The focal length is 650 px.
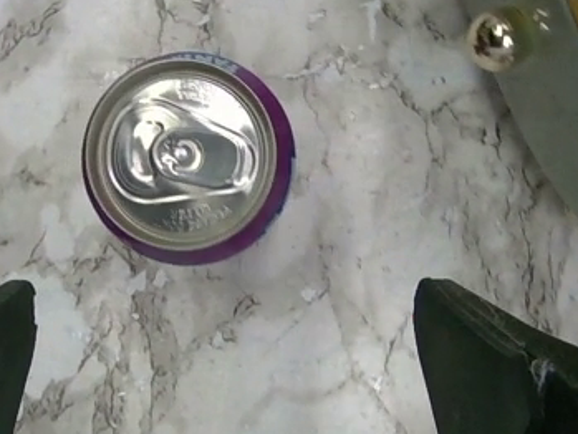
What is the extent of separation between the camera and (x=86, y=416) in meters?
0.295

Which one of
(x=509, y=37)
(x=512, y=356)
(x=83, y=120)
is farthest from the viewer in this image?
(x=83, y=120)

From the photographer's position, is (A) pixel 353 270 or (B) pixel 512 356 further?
(A) pixel 353 270

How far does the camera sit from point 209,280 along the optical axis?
296mm

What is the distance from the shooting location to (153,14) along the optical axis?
0.295 meters

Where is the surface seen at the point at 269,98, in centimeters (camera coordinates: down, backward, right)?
(-3.5, -19.2, -0.6)

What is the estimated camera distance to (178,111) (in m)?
0.183

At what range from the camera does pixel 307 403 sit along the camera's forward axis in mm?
297

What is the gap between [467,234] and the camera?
0.978ft

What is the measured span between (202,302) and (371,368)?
82mm

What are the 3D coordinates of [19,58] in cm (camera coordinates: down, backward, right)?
(-7.3, -29.4, -12.5)

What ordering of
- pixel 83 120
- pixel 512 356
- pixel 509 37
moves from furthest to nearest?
pixel 83 120
pixel 509 37
pixel 512 356

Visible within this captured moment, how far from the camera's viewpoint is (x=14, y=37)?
0.294 metres

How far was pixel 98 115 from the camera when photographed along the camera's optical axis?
18.6 cm

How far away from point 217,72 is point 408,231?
5.59 inches

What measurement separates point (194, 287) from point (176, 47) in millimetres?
110

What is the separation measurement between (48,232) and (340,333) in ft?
0.462

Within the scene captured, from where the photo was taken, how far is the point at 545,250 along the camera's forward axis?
0.299m

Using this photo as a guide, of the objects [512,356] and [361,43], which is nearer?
[512,356]

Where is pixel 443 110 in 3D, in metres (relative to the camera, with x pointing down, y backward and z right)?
(-0.048, -0.298, 0.069)

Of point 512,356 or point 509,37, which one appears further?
point 509,37

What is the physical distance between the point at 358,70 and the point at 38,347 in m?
0.193

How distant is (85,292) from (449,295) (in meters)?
0.207
